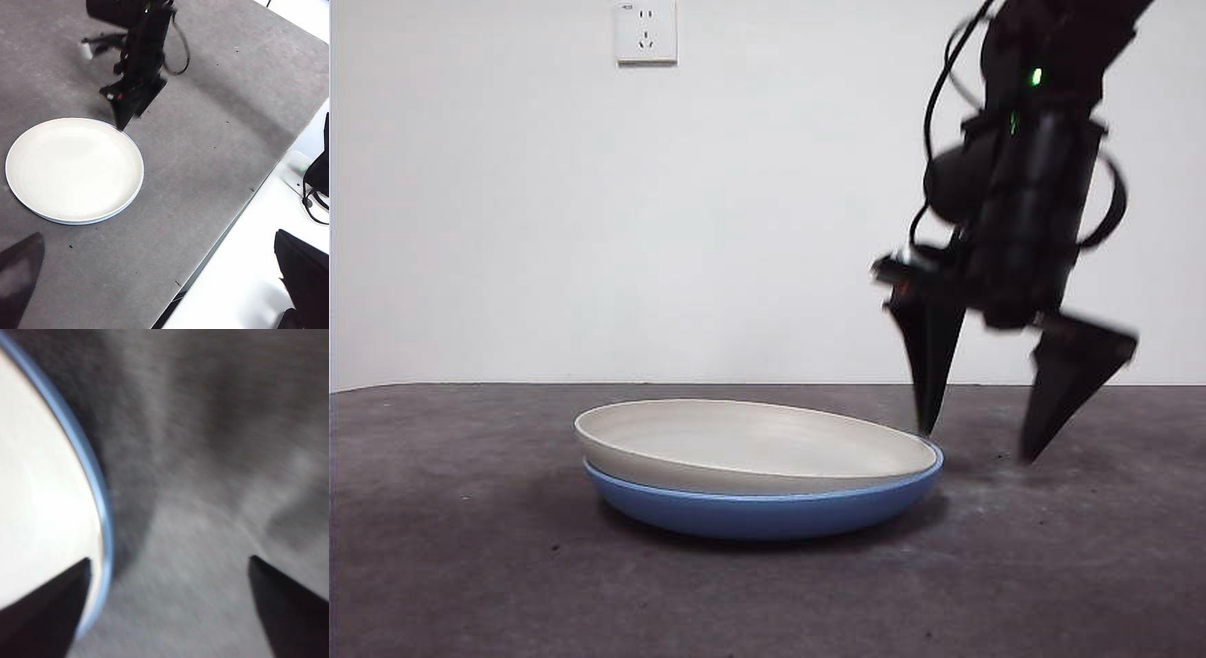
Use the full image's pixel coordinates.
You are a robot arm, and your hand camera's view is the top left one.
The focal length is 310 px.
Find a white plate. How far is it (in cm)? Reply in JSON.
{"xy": [73, 168], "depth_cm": 50.6}
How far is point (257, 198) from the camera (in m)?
0.55
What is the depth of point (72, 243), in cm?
44.3
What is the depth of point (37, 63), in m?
0.64
